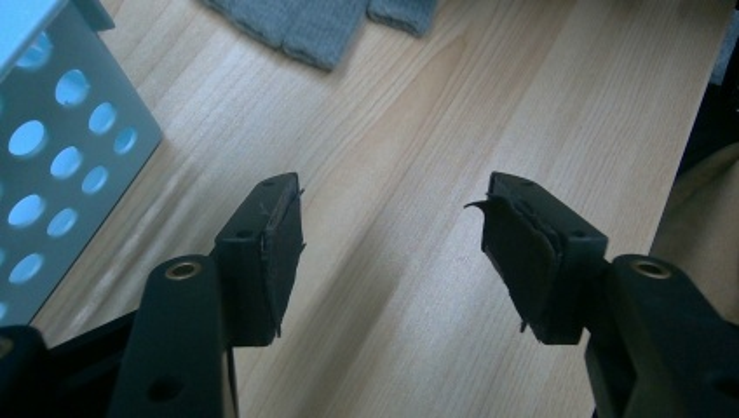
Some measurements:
Query: Which of these is closer to the viewer: the basket wall seen at (x=61, y=148) or the surface at (x=164, y=270)?
Result: surface at (x=164, y=270)
